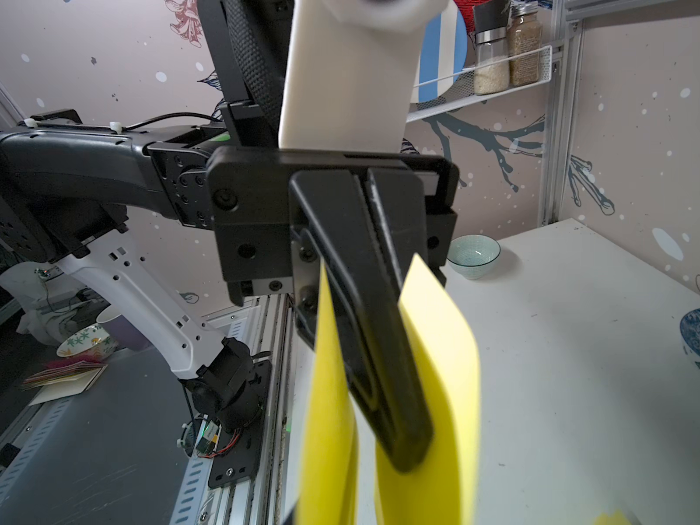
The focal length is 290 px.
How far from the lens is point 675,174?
1.491ft

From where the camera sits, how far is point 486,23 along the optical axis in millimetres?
480

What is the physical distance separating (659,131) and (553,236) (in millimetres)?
256

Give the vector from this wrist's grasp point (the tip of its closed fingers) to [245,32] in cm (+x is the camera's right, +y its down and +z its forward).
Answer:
(-6.0, -15.7, 5.6)

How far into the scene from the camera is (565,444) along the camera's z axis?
1.150ft

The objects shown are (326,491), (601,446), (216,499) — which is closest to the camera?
(326,491)

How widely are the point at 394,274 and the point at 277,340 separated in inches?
24.04

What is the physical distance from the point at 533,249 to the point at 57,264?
31.26 inches

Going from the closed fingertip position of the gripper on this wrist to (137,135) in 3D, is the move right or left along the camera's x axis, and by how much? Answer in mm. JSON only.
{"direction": "left", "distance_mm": 163}

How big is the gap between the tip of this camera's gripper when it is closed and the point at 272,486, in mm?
426

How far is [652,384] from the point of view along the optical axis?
0.37 m

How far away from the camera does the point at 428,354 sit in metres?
0.07

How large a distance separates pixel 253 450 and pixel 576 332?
1.789 ft

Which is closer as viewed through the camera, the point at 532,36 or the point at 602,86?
the point at 532,36

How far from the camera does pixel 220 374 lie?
44.9 centimetres

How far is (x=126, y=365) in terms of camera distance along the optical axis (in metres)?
0.72

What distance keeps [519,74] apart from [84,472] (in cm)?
98.7

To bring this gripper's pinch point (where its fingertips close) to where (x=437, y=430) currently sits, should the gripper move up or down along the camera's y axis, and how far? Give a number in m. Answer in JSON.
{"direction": "up", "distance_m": 0.017}

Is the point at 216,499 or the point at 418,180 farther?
the point at 216,499

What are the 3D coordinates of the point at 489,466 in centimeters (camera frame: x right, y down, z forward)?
(17.6, 23.9, 35.9)

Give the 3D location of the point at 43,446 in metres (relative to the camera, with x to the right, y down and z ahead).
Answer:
(-0.571, 0.320, 0.601)

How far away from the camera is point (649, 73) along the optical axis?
0.45m

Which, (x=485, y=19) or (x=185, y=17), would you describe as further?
(x=185, y=17)

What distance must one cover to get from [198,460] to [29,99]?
0.64 meters

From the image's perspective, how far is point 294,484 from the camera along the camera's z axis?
6.7 cm

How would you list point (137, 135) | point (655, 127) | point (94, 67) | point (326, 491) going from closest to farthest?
1. point (326, 491)
2. point (137, 135)
3. point (655, 127)
4. point (94, 67)

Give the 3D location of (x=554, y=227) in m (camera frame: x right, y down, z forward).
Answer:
(0.503, -0.079, 0.682)
